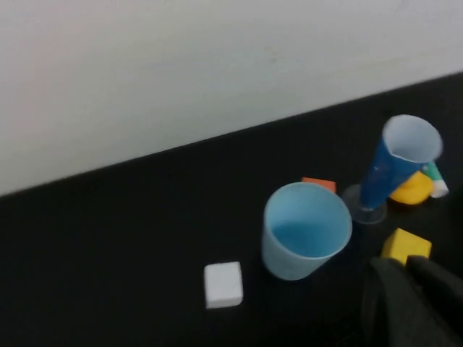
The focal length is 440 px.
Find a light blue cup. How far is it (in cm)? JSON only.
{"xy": [307, 222], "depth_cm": 46.5}
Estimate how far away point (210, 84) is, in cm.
49.7
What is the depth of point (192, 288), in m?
0.46
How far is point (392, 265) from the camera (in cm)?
10.7
